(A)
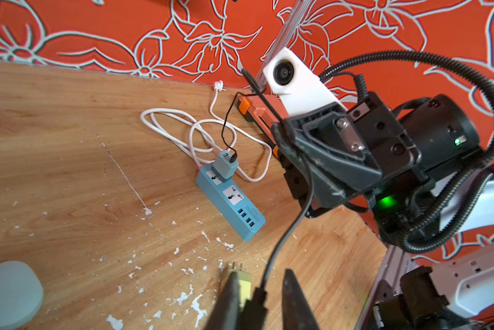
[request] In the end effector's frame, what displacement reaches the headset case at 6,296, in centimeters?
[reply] 23.3 centimeters to the left / 10.9 centimeters down / 6.3 centimeters forward
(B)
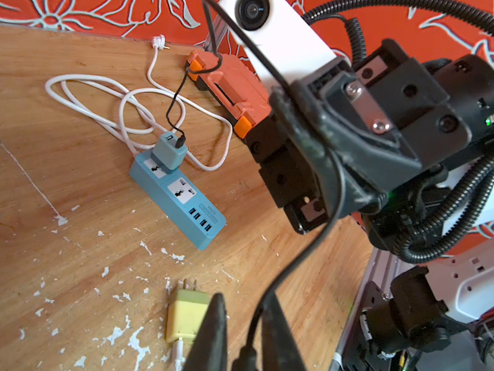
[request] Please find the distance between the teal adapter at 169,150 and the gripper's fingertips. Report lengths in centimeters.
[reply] about 30.3 centimeters
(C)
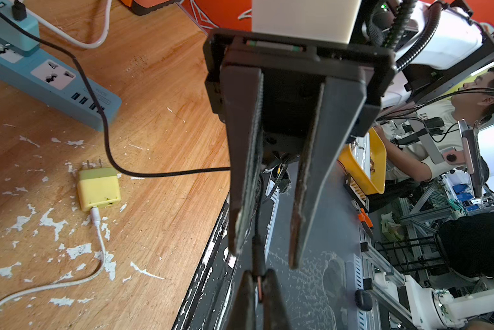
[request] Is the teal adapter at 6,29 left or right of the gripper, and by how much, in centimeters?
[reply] 28.6 centimeters to the left
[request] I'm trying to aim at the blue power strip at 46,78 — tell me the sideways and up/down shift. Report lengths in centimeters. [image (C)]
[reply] 27.5 centimeters to the left / 4.8 centimeters up
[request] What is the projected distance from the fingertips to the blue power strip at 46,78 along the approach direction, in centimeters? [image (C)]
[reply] about 23.1 centimeters
